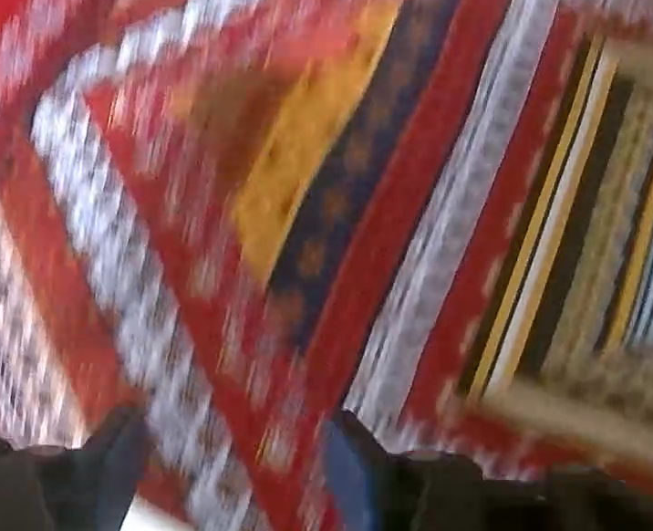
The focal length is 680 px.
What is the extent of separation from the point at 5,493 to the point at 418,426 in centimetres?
22.2

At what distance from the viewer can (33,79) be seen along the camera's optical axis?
1.365 feet

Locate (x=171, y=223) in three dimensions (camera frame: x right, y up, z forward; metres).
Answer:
(-0.081, 0.022, 0.351)

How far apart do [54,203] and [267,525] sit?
227 mm

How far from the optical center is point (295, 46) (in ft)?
1.20

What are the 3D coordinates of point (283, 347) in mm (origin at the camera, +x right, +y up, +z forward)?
(-20, -37, 310)

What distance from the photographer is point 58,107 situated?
1.332ft

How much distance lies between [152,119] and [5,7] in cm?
17.9

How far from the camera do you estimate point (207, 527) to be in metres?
0.29

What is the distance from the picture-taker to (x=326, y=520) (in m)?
0.28

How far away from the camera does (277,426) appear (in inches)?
11.76

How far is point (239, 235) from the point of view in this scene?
33.5 cm

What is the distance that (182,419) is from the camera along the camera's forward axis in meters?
0.31

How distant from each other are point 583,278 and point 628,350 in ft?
0.12

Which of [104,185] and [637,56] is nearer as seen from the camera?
[637,56]

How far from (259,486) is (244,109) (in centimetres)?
19.7

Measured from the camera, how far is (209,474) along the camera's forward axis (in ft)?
0.99

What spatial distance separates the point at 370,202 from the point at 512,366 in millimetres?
101

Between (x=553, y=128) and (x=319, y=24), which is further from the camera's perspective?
(x=319, y=24)

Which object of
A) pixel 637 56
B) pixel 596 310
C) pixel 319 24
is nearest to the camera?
pixel 596 310

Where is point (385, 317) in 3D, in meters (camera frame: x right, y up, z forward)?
(0.026, -0.023, 0.299)

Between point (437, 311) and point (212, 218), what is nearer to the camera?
point (437, 311)

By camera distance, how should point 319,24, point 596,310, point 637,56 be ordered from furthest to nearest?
1. point 319,24
2. point 637,56
3. point 596,310
